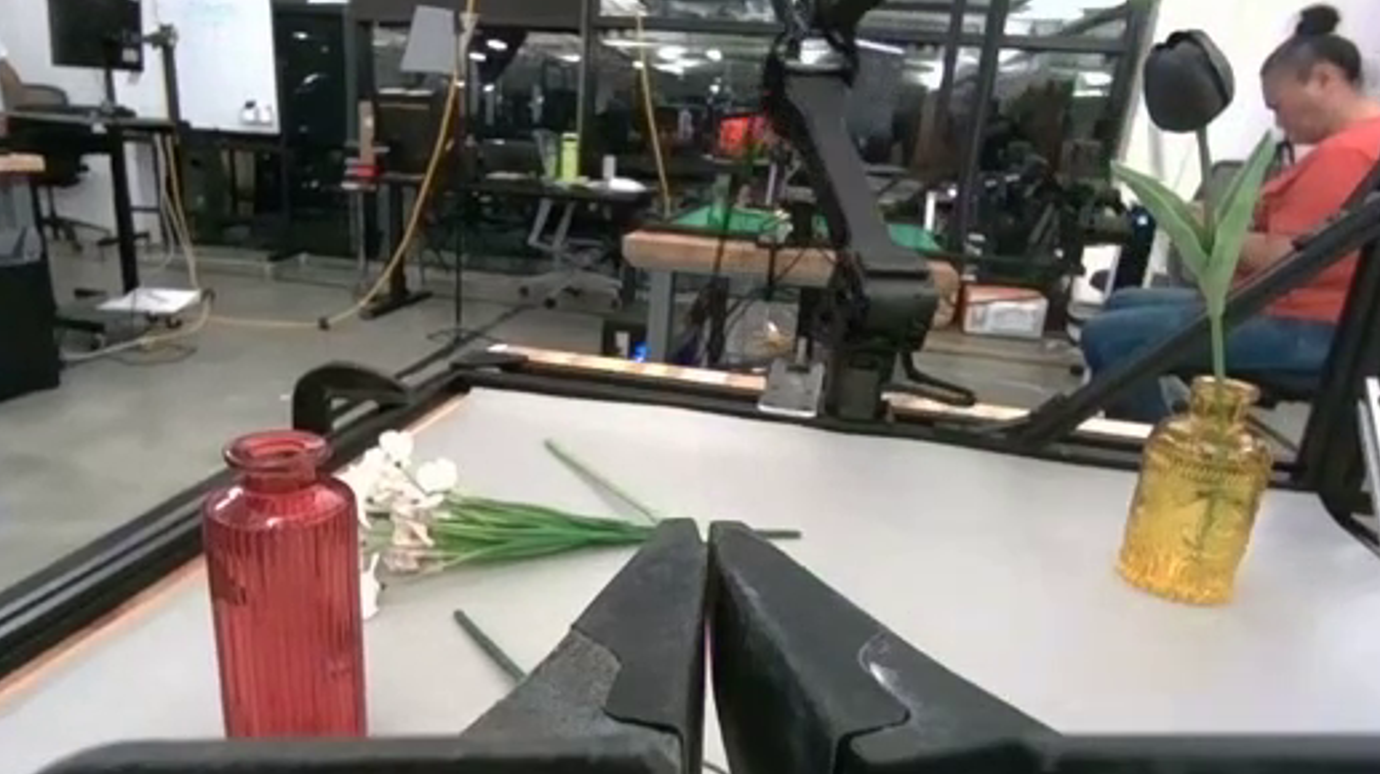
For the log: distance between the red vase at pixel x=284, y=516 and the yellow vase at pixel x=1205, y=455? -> Roughly 19.4 in
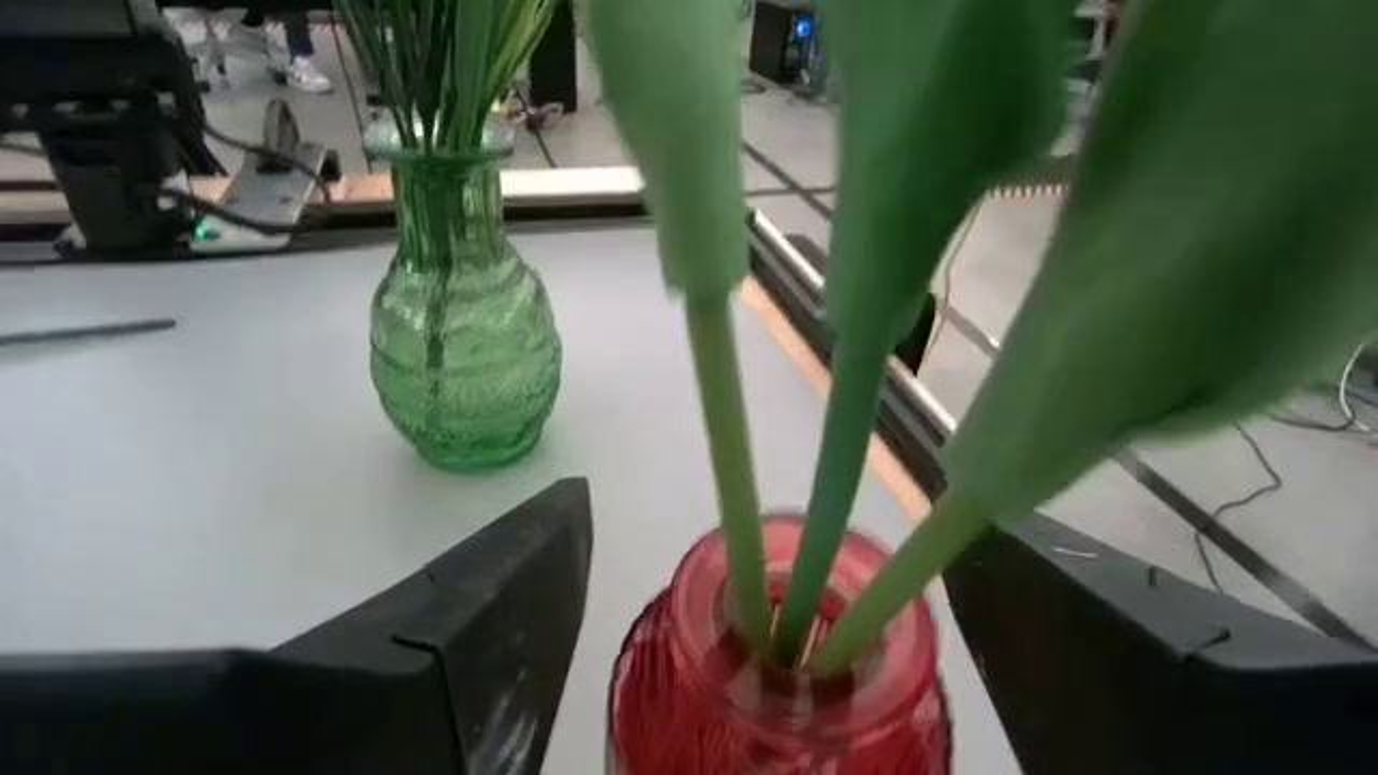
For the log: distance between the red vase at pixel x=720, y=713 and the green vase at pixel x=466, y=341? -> Roughly 8.0 in
